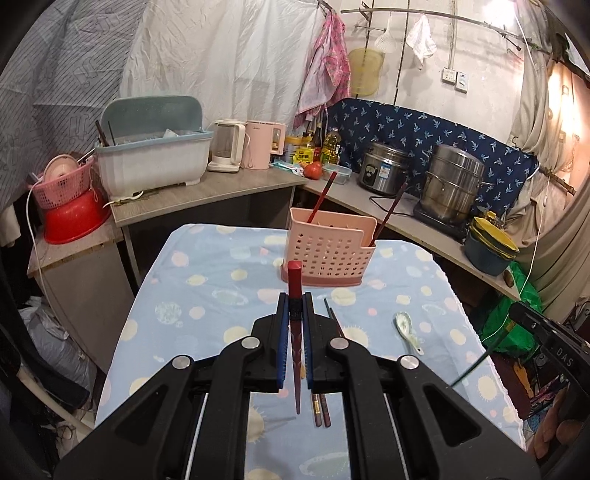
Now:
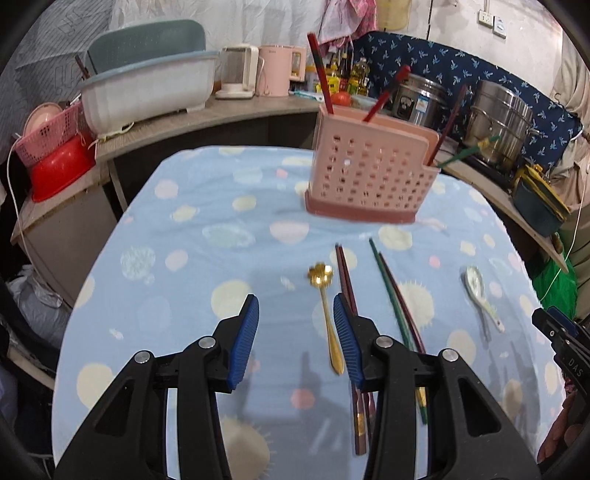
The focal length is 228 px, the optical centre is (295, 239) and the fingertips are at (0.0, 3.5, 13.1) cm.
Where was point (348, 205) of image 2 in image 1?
[310, 276]
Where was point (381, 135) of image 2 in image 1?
[329, 232]
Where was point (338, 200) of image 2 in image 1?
[303, 273]
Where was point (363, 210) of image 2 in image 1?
[320, 278]
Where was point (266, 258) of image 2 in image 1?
[257, 312]
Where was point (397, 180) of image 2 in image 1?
[343, 258]
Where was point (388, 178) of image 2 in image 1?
[337, 258]
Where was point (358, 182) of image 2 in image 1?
[316, 261]
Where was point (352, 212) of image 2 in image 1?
[313, 280]
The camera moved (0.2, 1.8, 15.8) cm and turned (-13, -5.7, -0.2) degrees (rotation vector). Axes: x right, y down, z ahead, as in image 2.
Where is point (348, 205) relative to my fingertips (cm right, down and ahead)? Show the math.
Match in image 1: (310, 276)
Lens distortion: too large to triangulate
Depth ≈ 31.6 cm
Right of the camera ≈ 7.6 cm
Down from the camera ≈ -4.8 cm
From the fingertips = (right, down, depth) - fingertips = (7.6, -4.8, 31.6) - (0.0, 3.5, 13.1) = (7.6, -8.3, 18.5) cm
Between the fingers? no
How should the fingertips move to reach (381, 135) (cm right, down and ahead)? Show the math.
Match in image 1: (329, 232)
Lens distortion: too large to triangulate
Depth ≈ 23.3 cm
Right of the camera ≈ 10.1 cm
Down from the camera ≈ -12.2 cm
From the fingertips = (right, down, depth) - fingertips = (10.1, -12.2, 23.3) - (0.0, 3.5, 13.1) = (10.1, -15.7, 10.2) cm
Between the fingers? no
